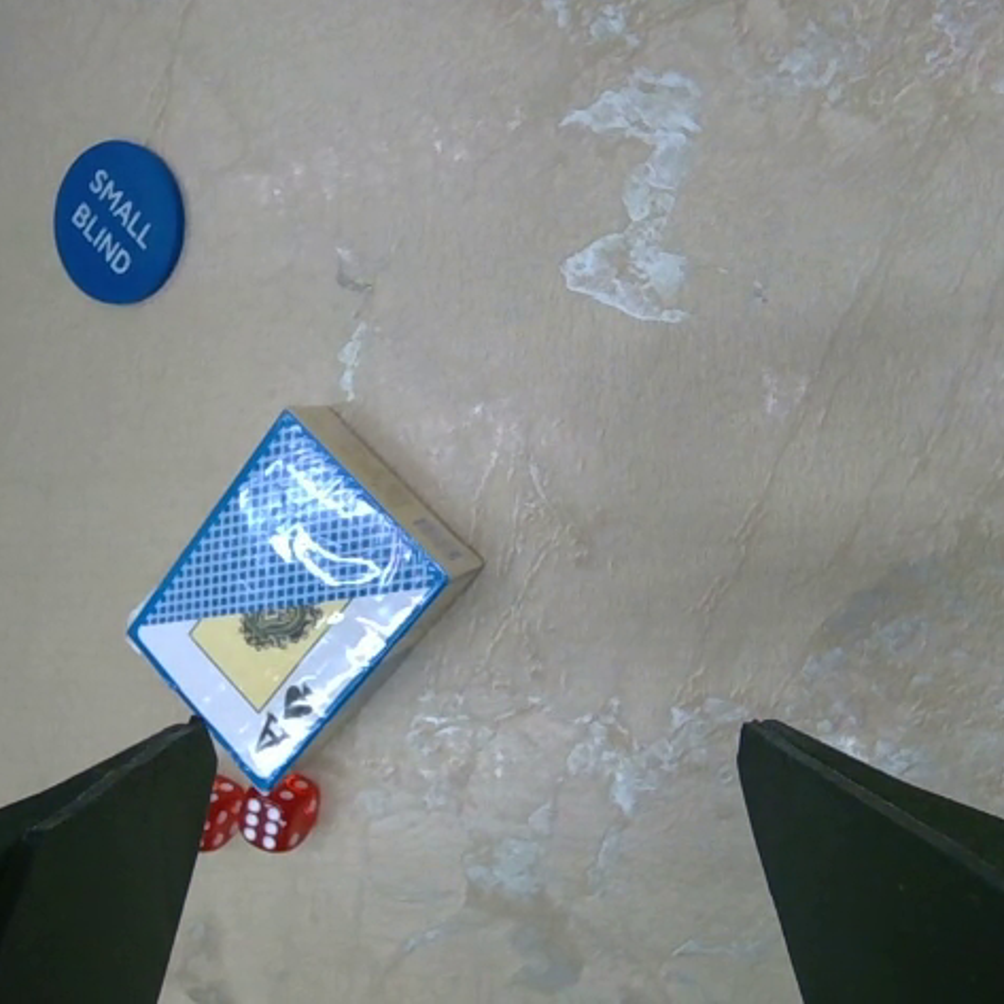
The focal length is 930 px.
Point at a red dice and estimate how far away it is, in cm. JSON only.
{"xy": [260, 814], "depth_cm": 27.0}
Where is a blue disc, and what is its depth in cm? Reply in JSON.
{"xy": [119, 221], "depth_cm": 28.0}
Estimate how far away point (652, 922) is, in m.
0.246
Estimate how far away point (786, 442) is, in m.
0.219
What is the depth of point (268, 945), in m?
0.297
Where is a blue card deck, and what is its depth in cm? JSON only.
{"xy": [302, 586], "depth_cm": 24.9}
